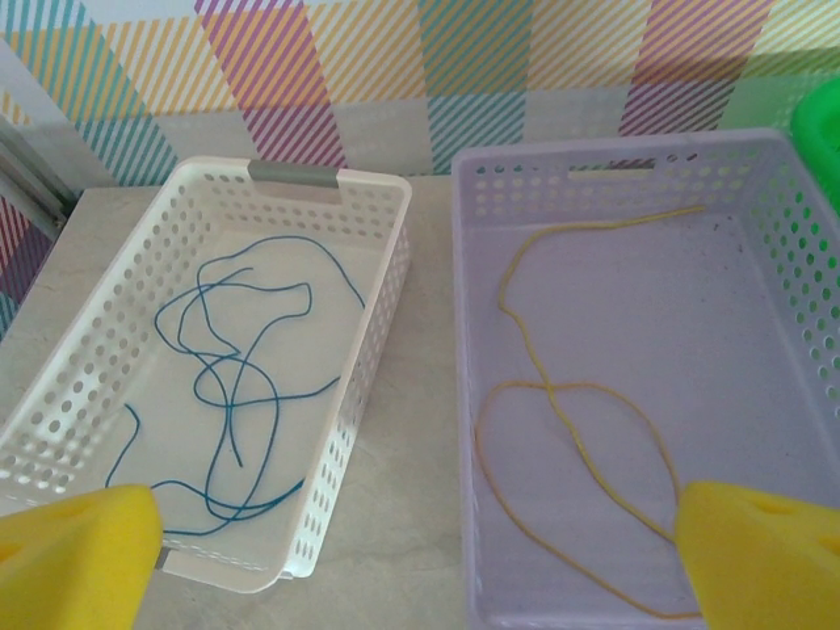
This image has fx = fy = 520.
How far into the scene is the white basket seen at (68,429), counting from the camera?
36.3 cm
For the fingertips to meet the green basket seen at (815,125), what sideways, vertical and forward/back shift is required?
right 28.9 cm, up 3.5 cm, forward 32.0 cm
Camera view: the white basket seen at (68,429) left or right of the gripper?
left
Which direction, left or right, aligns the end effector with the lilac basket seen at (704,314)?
right
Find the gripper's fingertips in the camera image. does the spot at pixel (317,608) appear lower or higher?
lower
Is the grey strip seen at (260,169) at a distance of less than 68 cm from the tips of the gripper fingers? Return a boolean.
true
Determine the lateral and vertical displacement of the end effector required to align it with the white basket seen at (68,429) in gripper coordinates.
left 24.5 cm, down 15.9 cm
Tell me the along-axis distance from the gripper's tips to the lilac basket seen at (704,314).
29.2 cm
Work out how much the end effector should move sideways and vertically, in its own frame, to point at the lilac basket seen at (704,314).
right 22.8 cm, down 10.1 cm
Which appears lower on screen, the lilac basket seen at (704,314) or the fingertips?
the fingertips
